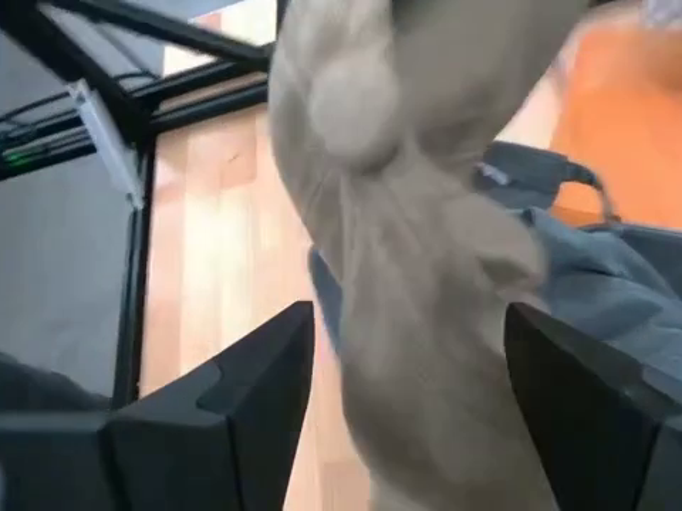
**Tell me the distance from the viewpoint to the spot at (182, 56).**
About 661 mm

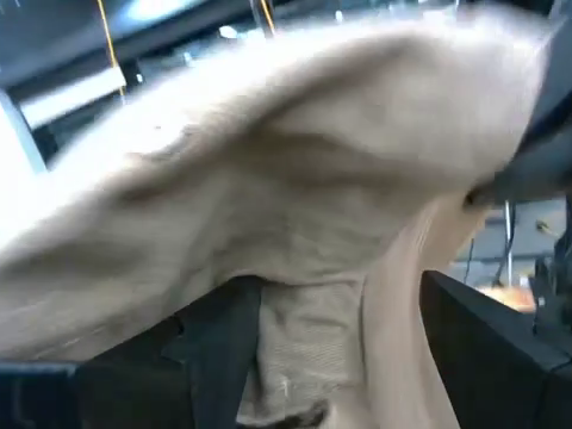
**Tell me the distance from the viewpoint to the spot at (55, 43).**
About 4018 mm

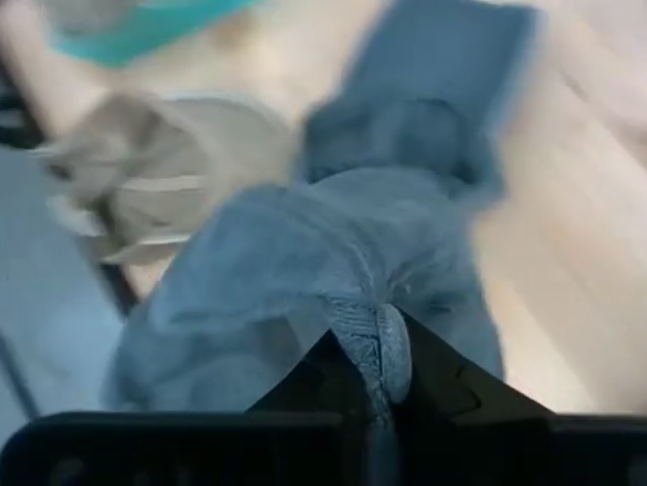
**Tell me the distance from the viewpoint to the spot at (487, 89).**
About 368 mm

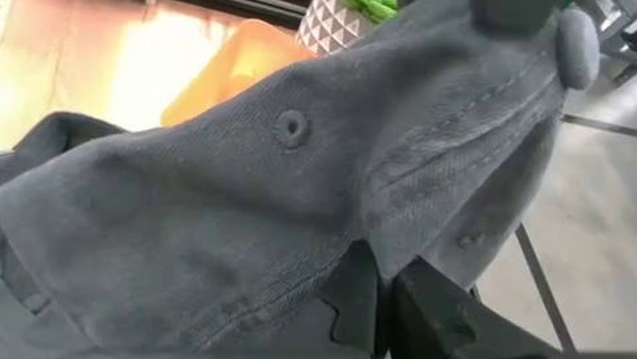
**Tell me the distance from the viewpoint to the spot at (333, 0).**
About 445 mm

